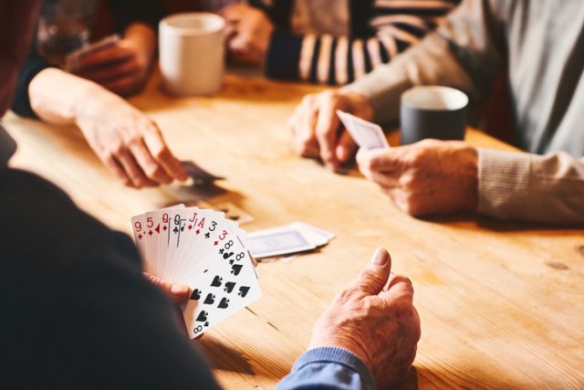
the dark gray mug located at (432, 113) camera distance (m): 1.36
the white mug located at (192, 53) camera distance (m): 1.59
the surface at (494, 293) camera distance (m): 1.19
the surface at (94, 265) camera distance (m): 0.86
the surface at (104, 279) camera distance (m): 0.86
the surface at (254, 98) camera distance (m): 1.63
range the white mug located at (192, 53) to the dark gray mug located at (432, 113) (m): 0.39
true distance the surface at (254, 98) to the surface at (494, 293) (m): 0.56
